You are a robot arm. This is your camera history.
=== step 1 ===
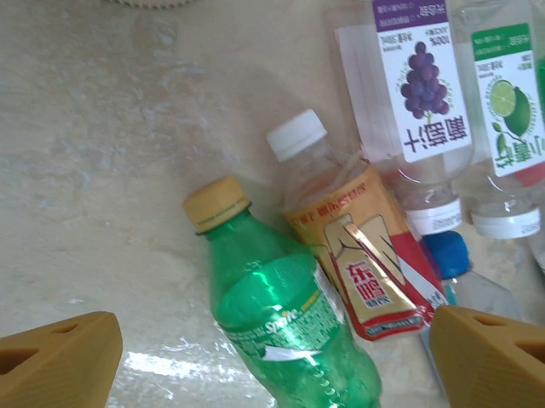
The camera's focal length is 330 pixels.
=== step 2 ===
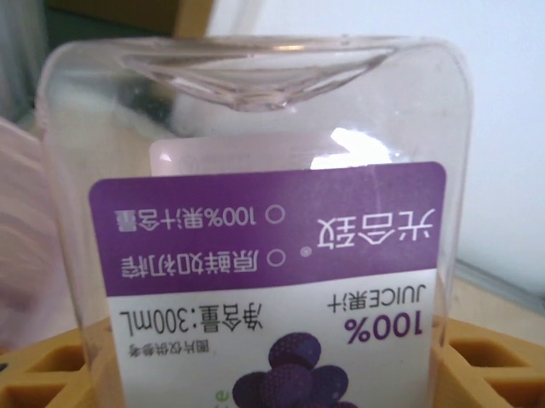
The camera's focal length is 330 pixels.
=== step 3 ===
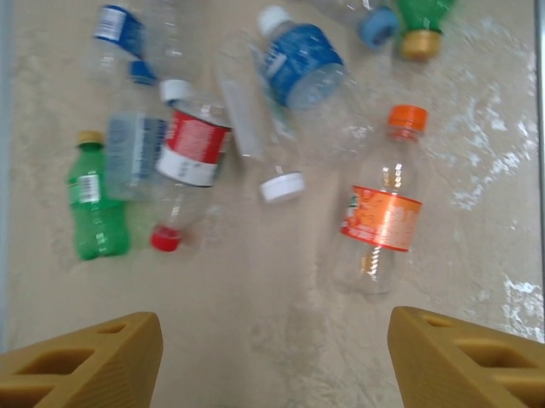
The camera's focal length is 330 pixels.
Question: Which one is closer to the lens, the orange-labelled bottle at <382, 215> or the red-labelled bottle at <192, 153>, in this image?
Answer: The orange-labelled bottle is closer to the camera.

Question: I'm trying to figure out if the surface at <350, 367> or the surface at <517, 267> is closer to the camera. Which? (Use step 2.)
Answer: Should be the surface at <350, 367>.

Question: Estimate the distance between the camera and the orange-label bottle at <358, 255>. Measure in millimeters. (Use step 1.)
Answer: 167 millimetres from the camera.

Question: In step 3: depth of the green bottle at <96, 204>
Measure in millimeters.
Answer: About 385 millimetres from the camera.

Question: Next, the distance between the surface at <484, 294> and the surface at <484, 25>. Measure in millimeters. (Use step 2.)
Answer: 541 millimetres or so.

